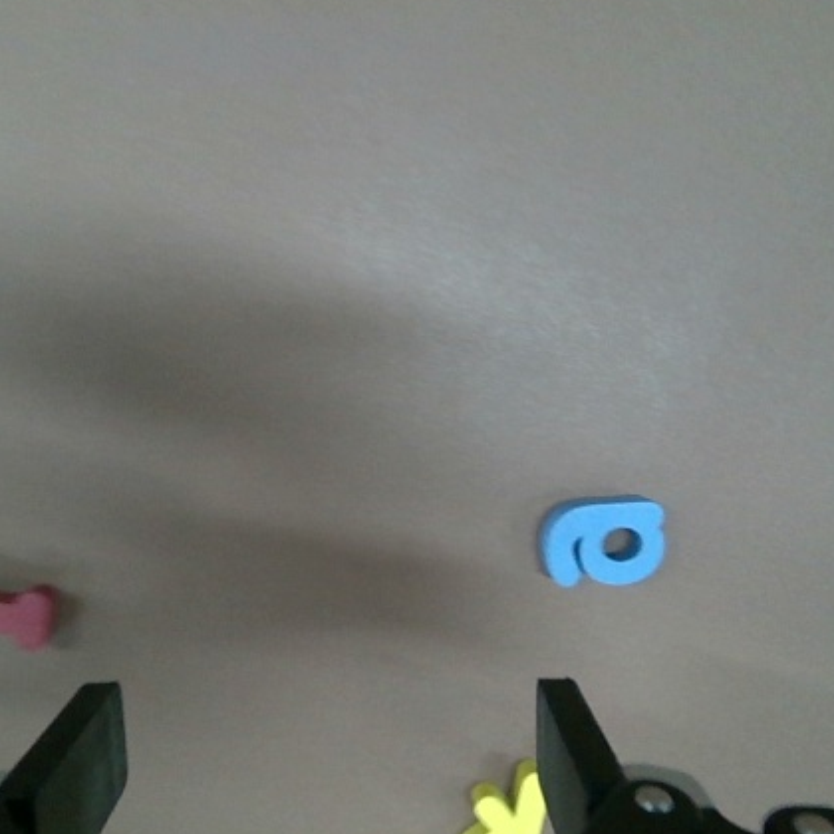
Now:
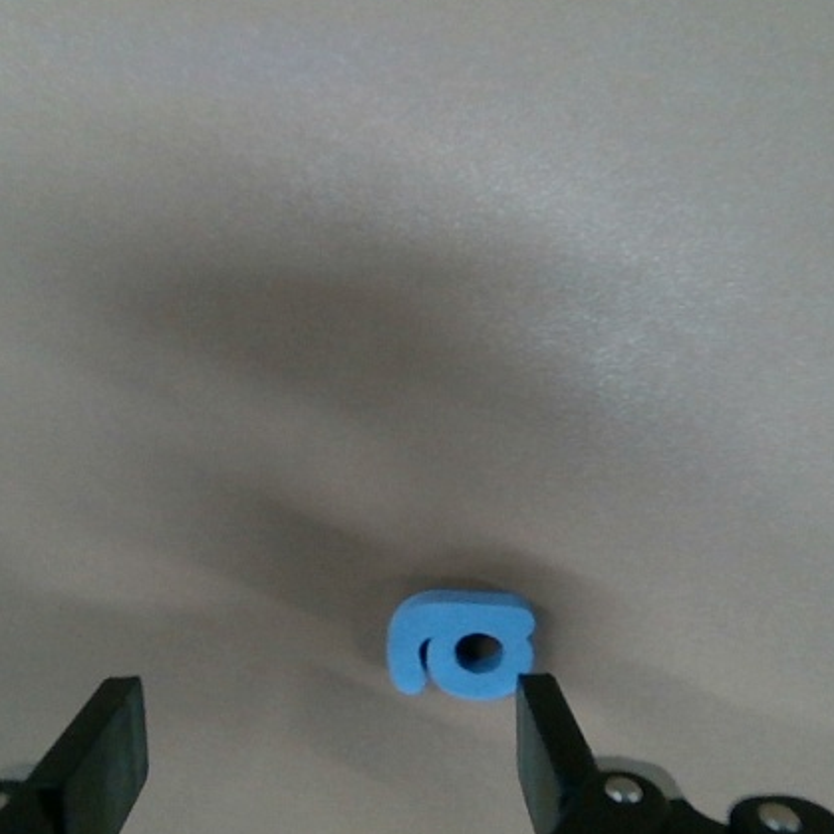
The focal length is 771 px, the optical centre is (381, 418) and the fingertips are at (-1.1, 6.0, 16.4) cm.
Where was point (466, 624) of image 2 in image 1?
[609, 521]
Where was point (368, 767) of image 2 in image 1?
[538, 653]
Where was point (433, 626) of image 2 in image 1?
[581, 526]
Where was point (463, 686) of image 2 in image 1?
[613, 574]
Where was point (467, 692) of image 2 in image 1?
[617, 578]
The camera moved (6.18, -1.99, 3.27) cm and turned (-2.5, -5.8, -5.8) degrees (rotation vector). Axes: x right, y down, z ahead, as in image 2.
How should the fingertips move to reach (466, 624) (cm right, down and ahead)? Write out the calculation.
Match in image 1: (609, 521)
Lens distortion: small
With the camera's turn undone = (609, 521) rotated by (2.5, 5.8, 5.8) degrees = (685, 517)
Disparity in x = 685 - 466 = 219 px
Pixels from centre = 685 - 381 = 304 px
Depth = (focal length · move right - pixels from centre · move ahead) / disparity = (771 · 6.18 - 304 · 3.27) / 219 = (4764.78 - 994.08) / 219 = 3770.7 / 219 = 17.2 cm
Right of the camera = (x - centre x) · depth / focal length = (466 - 381) · 17.2 / 771 = 1.9 cm
Down from the camera = (y - centre y) · depth / focal length = (624 - 418) · 17.2 / 771 = 4.6 cm
Offset = (right, down, depth) - fingertips = (1.9, 4.6, 17.2) - (-1.1, 6.0, 16.4) = (3.0, -1.4, 0.8) cm
If I closed now, would that point be between the fingertips? maybe
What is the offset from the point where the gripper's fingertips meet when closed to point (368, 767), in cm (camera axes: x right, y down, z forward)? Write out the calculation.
Match in image 1: (538, 653)
Lens distortion: small
With the camera's turn undone = (538, 653) rotated by (2.5, 5.8, 5.8) degrees = (595, 641)
Disparity in x = 595 - 368 = 227 px
Pixels from centre = 595 - 381 = 214 px
Depth = (focal length · move right - pixels from centre · move ahead) / disparity = (771 · 6.18 - 214 · 3.27) / 227 = (4764.78 - 699.78) / 227 = 4065 / 227 = 17.9 cm
Right of the camera = (x - centre x) · depth / focal length = (368 - 381) · 17.9 / 771 = -0.3 cm
Down from the camera = (y - centre y) · depth / focal length = (767 - 418) · 17.9 / 771 = 8.1 cm
Offset = (right, down, depth) - fingertips = (-0.3, 8.1, 17.9) - (-1.1, 6.0, 16.4) = (0.8, 2.1, 1.5) cm
If I closed now, would that point be between the fingertips? no
